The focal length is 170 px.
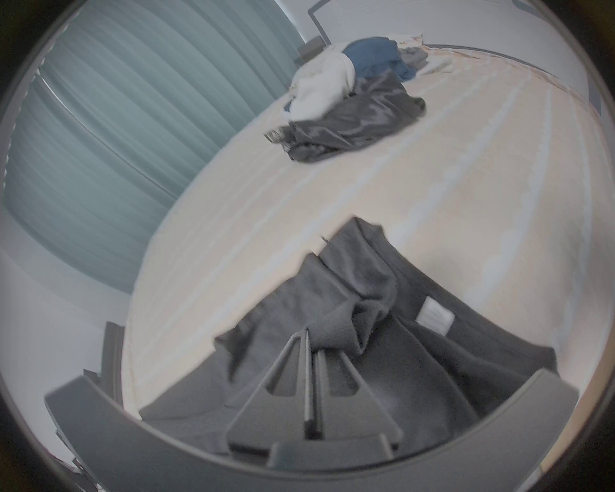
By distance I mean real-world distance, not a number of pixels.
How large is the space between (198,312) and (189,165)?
144.1cm

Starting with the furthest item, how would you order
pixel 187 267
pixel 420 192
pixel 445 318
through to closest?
pixel 187 267
pixel 420 192
pixel 445 318

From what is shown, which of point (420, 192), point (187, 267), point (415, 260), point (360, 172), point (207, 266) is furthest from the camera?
point (187, 267)

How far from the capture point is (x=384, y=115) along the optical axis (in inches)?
6.73

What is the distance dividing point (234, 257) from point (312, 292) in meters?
0.153

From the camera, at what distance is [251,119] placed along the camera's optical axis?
111.6 cm

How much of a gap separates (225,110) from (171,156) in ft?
1.860

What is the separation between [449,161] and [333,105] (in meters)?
0.196

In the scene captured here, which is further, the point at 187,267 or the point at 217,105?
the point at 217,105

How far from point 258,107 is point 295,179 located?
1.365 meters

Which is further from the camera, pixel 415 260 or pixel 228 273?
pixel 228 273

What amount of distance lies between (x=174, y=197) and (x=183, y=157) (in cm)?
37.3

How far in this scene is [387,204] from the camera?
0.150 metres

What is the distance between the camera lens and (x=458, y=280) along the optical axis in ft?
0.302

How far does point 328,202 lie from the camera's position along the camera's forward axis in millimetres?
190

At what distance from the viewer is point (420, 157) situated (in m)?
0.151

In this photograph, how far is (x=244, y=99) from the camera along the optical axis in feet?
3.246

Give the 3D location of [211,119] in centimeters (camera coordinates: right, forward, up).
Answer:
(-74.7, 98.2, 98.8)

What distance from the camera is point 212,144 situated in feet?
3.647

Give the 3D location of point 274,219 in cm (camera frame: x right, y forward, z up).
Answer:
(-4.5, 22.8, 3.7)

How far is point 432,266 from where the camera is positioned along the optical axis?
0.349 ft

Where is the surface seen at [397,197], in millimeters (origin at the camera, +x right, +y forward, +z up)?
(88, 147, 48)

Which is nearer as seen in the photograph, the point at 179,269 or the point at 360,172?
the point at 360,172
